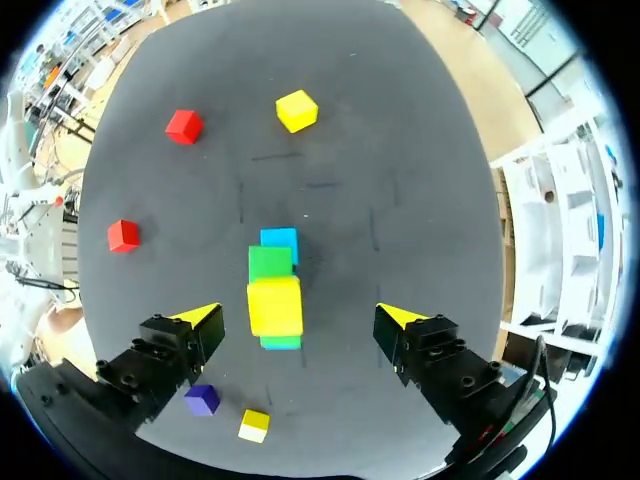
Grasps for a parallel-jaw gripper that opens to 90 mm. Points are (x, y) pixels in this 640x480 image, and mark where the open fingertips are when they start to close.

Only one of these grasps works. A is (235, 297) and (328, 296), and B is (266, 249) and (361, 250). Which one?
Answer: A

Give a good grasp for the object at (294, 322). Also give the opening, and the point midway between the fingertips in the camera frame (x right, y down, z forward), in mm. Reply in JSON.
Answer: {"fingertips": [[245, 297], [318, 297]], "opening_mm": 52, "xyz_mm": [-18, 45, 142]}

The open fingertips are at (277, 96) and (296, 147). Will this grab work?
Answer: Yes

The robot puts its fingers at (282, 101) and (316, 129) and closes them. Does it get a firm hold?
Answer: Yes

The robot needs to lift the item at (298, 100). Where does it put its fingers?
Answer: [[281, 97], [309, 139]]

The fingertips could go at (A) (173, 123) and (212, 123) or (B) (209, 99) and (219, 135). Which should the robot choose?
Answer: A

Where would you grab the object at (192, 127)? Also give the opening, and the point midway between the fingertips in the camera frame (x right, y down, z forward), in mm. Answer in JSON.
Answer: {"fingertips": [[167, 141], [211, 120]], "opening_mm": 65, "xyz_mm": [-145, -125, 207]}

